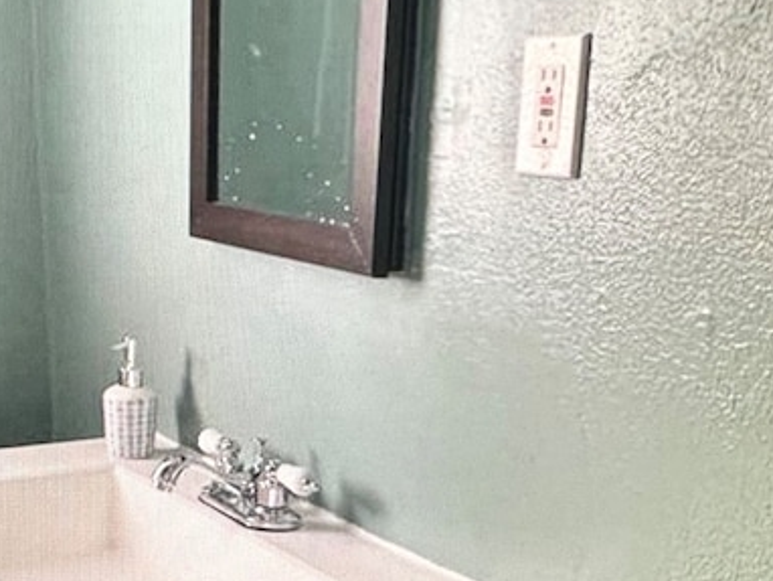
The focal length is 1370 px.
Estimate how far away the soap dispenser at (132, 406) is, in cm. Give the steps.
Endpoints: (129, 335), (129, 461)
Actual span ≈ 16.1 cm
Span in pixels = 461 − 335 = 126 px
Distance from the camera = focal length × actual span / span in pixels = 1370 × 16.1 / 126 = 175.1 cm
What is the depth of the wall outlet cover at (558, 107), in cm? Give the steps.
Endpoints: (557, 36), (546, 178)
Actual span ≈ 12.1 cm
Span in pixels = √((557 − 546)² + (178 − 36)²) = 142 px
Distance from the camera = focal length × actual span / span in pixels = 1370 × 12.1 / 142 = 116.7 cm
